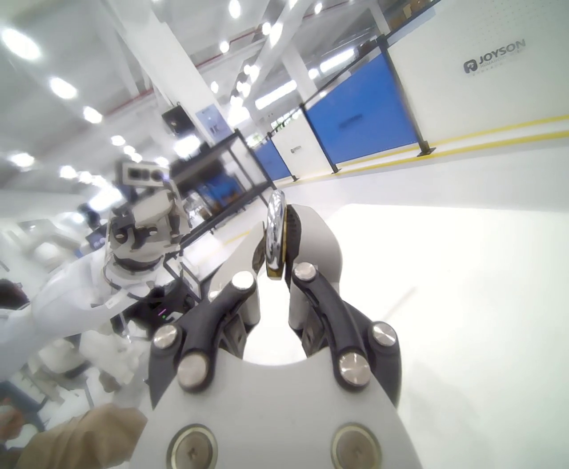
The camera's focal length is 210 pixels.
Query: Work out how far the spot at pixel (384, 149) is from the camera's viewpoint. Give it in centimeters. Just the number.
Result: 248.9
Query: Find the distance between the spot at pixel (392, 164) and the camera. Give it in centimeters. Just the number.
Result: 234.0
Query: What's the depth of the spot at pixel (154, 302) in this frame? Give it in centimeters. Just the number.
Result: 173.3
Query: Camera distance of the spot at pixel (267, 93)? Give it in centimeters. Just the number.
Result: 535.1
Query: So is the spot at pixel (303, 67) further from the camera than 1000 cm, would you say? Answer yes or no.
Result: no
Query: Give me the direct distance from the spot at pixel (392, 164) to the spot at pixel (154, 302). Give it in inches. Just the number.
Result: 106.5
